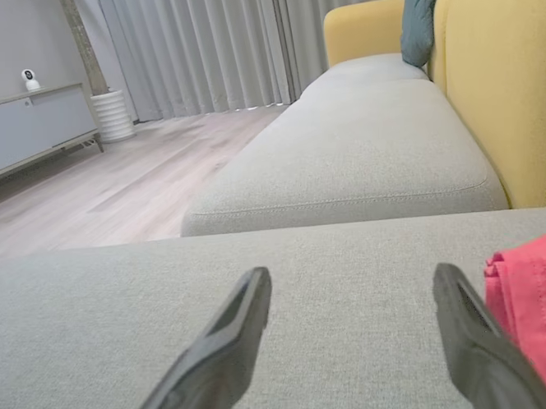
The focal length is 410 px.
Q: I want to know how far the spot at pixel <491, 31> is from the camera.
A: 72.2 centimeters, roughly.
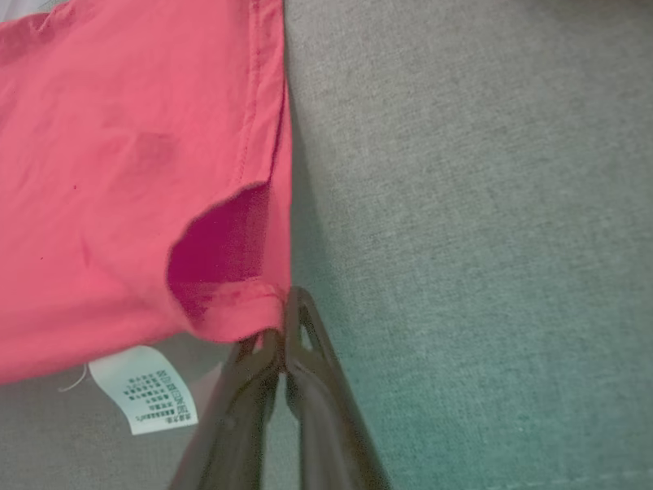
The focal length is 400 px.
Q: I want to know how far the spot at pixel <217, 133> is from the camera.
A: 18.4 centimeters, roughly.
